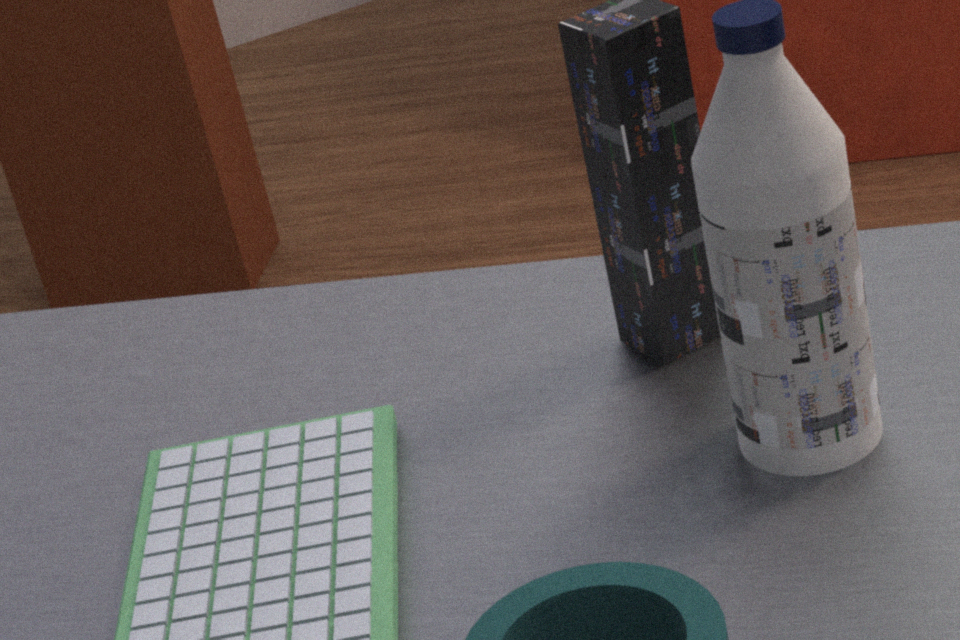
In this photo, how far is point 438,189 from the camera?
3.072 m

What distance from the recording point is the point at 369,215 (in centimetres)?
304.3

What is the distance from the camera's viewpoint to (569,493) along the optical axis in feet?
3.346

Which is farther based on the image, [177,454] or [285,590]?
[177,454]

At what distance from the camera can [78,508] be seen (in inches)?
43.25

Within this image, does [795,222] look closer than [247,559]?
Yes

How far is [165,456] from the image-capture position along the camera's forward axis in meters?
1.093

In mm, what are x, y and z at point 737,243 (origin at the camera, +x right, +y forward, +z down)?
(113, 941, -34)

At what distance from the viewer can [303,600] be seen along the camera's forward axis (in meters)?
0.958

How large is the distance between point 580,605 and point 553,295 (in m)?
0.343

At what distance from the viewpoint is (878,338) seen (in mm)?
1085

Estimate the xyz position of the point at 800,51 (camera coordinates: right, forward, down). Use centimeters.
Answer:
(42.1, 280.5, -35.3)

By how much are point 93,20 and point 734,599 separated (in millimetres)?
1965

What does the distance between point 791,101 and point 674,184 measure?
0.507ft

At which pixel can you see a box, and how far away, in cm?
(643, 170), 105.4 cm

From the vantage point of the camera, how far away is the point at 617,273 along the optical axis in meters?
1.104

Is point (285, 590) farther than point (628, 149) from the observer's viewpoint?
No

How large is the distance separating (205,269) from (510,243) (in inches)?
16.32
